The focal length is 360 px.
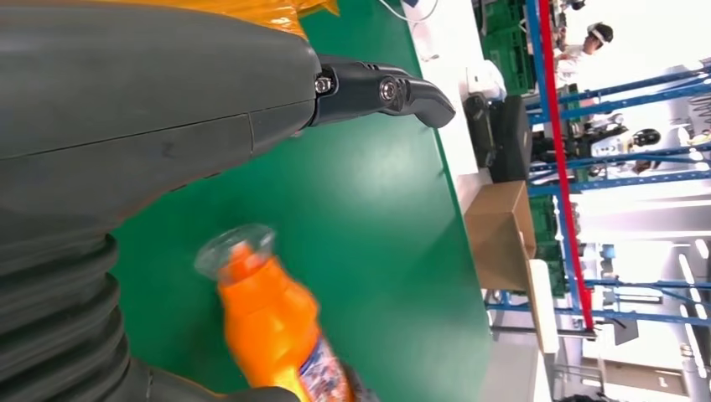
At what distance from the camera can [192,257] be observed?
297 mm

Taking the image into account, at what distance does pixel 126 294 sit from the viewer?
0.253 metres
